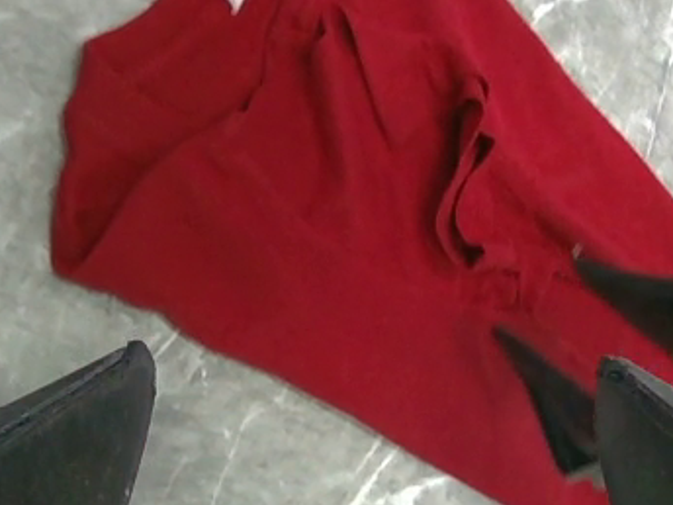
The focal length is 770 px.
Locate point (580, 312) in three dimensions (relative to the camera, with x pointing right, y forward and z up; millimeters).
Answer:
(156, 477, -38)

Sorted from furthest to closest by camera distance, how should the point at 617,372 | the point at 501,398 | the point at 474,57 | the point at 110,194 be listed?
the point at 501,398 → the point at 474,57 → the point at 110,194 → the point at 617,372

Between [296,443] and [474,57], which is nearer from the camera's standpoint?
[296,443]

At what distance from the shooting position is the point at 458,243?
41.3 cm

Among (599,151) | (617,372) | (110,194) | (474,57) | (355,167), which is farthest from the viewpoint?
(599,151)

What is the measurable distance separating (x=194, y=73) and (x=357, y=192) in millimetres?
93

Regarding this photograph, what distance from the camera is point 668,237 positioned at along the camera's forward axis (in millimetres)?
521

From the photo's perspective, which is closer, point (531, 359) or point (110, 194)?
point (110, 194)

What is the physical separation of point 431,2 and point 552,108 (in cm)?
11.0

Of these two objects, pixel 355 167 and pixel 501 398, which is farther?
pixel 501 398

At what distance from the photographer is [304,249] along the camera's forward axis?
360 mm

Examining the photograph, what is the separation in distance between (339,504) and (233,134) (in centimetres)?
19.1

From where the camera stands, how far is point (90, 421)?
0.403 feet

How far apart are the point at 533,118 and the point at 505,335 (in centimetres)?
14.8

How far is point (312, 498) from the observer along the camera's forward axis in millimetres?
377

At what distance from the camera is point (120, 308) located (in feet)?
1.058

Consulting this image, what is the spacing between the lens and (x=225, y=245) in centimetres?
33.8

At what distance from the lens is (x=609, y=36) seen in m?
0.492

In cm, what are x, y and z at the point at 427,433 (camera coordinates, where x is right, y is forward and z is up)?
(5.0, 41.1, -9.8)

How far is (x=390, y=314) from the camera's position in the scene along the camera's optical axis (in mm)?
390

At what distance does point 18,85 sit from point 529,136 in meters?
0.274

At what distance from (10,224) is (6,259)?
0.013 m

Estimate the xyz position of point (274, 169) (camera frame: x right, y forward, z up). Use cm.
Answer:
(-2.7, 35.0, 3.7)
